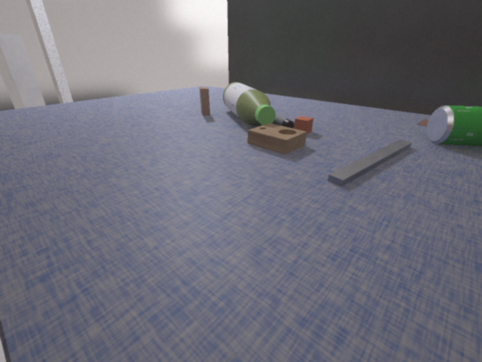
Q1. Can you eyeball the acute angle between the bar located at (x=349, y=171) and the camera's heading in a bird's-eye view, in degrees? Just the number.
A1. 51

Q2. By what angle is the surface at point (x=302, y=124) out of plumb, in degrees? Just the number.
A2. 0

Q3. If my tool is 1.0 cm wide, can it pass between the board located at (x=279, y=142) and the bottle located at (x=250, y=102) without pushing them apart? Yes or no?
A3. no

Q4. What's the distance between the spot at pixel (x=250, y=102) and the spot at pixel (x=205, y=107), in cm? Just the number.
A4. 13.3

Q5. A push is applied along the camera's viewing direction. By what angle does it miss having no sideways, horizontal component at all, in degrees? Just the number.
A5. 62

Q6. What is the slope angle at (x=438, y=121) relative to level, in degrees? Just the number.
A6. 90

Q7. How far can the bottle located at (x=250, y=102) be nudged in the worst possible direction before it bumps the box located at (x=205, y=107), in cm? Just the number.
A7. 3.4

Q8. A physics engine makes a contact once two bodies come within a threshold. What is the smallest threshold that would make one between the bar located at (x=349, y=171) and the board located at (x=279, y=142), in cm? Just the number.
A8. 7.7

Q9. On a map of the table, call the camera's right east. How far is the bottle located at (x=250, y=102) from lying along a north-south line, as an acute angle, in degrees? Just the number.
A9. 16

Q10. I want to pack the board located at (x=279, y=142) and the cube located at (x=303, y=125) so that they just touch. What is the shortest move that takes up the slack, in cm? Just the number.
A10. 4.3

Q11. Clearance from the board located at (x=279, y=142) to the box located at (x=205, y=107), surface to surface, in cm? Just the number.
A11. 17.5

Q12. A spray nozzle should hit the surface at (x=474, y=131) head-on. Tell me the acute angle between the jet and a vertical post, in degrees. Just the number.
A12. 89

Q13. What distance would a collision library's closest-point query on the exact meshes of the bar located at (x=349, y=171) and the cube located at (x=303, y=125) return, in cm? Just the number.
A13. 11.4

